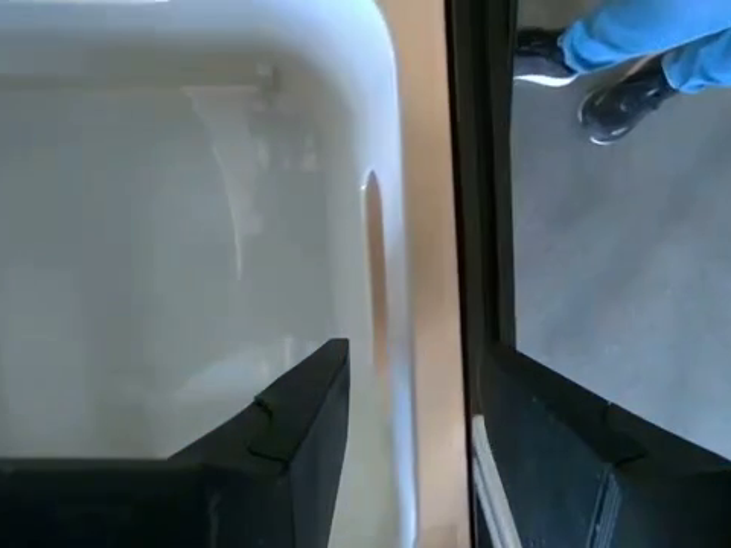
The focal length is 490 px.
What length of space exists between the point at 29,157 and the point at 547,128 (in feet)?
2.900

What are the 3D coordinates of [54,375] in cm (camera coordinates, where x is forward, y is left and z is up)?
(16.5, 10.4, -3.4)

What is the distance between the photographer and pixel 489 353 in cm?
9.7

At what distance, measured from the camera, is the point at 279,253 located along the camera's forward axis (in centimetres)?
17.2

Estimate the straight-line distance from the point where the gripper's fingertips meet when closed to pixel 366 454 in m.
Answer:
0.088

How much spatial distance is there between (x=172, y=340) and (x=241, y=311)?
0.025 metres

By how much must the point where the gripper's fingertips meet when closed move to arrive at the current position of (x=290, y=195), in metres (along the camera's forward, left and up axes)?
(0.061, 0.039, 0.047)

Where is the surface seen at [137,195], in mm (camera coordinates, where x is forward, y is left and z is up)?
(163, 74, 26)

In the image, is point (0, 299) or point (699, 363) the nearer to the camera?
point (0, 299)

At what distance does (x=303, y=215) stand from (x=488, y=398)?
99 mm

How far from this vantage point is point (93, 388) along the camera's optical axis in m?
0.168

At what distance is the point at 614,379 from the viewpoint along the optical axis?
0.949 m

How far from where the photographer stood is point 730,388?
993 millimetres

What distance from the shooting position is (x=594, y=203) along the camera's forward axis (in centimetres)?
90.8

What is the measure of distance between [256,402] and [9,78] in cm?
14.5

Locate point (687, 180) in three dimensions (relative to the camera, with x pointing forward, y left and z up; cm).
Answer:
(93.1, -62.2, 18.1)

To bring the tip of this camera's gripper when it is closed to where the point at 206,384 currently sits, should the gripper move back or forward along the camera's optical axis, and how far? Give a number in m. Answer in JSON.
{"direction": "forward", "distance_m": 0.064}

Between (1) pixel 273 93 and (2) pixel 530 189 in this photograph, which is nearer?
(1) pixel 273 93

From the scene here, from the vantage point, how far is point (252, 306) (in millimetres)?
173

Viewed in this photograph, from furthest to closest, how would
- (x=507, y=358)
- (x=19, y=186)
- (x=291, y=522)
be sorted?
(x=19, y=186) > (x=507, y=358) > (x=291, y=522)

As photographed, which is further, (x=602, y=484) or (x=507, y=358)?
(x=507, y=358)

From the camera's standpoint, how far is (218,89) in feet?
0.535

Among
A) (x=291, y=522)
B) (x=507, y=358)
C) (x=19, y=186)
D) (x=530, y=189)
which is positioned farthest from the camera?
(x=530, y=189)

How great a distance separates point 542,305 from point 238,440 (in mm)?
919

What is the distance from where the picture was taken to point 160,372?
171 millimetres

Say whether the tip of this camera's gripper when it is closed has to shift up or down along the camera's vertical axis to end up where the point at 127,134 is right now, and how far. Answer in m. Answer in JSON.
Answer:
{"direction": "up", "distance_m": 0.065}

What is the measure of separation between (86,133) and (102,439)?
0.102m
